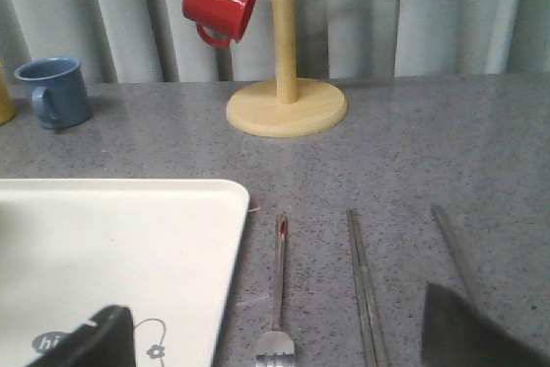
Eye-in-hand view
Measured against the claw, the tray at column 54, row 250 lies left.
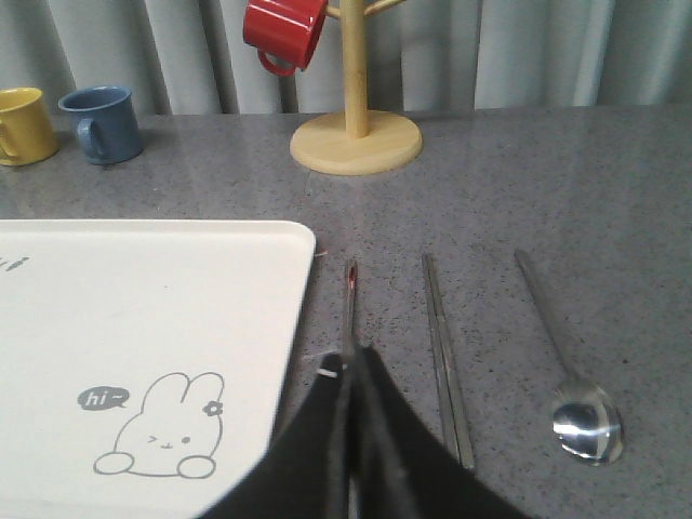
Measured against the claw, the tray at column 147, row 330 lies left.
